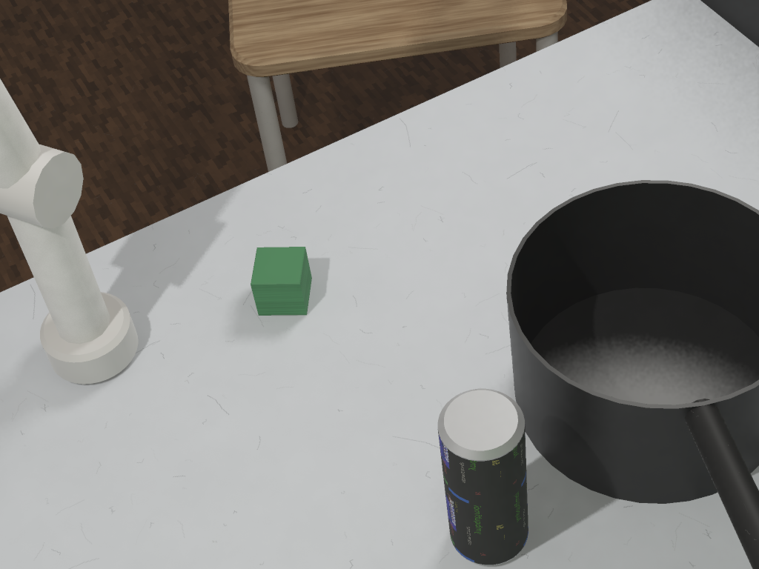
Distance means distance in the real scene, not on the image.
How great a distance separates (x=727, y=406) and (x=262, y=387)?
0.354 m

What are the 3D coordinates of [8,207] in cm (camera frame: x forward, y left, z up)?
(91.0, 24.7, 5.2)

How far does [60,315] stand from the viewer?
3.301 ft

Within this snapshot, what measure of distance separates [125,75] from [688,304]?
1.644 m

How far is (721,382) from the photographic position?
986mm

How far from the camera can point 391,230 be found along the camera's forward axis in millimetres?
1123

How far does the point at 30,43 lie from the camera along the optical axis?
256.5 centimetres

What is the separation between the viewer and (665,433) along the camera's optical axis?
33.99 inches

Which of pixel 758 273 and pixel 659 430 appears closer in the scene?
pixel 659 430

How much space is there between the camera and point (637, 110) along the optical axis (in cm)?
118.8

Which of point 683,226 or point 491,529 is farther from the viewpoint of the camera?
point 683,226

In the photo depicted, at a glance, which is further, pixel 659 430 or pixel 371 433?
pixel 371 433

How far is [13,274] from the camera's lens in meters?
2.174

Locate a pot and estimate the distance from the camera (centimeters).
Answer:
[644, 335], 102.1 centimeters

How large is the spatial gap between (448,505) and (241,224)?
36.4 cm

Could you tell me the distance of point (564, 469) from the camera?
0.947 meters

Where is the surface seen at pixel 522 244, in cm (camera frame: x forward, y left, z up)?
(94.3, -9.9, 2.7)

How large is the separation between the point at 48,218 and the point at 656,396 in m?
0.445
